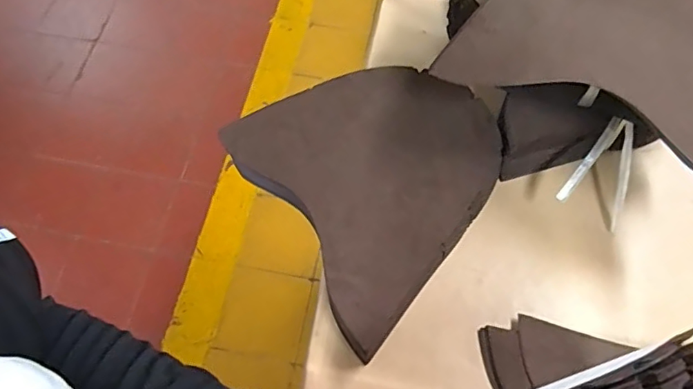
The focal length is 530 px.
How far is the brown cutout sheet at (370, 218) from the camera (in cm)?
49.8
